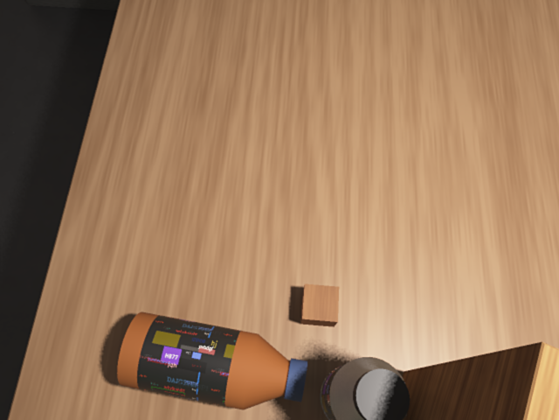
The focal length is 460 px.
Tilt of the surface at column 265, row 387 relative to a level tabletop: 40°
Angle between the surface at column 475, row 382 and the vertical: 0°
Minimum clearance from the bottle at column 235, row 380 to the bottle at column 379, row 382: 15 millimetres
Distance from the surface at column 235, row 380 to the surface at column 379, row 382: 114 millimetres
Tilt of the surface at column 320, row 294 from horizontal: 0°
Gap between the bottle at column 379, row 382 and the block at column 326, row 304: 32 millimetres
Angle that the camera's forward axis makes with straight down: 22°
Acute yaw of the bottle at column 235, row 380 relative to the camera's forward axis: 80°
